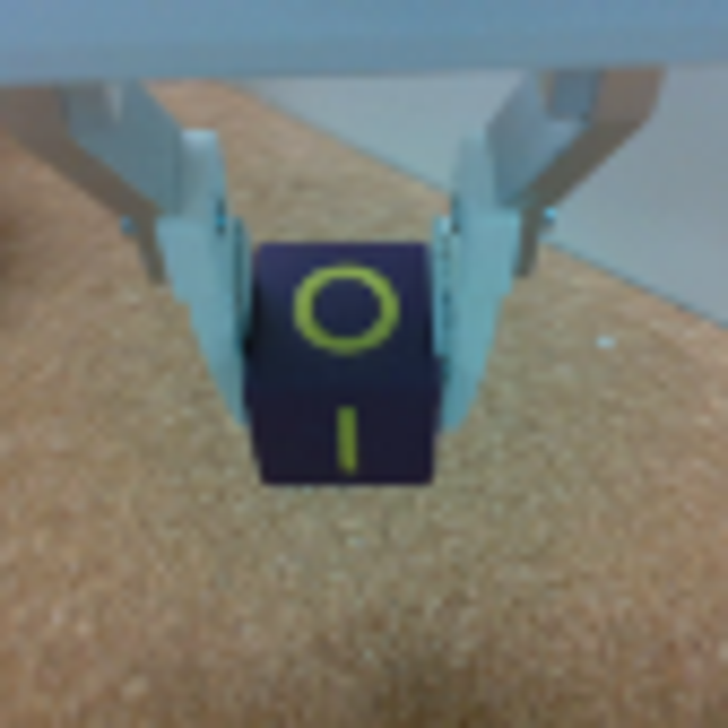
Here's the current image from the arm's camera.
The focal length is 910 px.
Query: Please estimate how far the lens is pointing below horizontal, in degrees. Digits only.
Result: 49
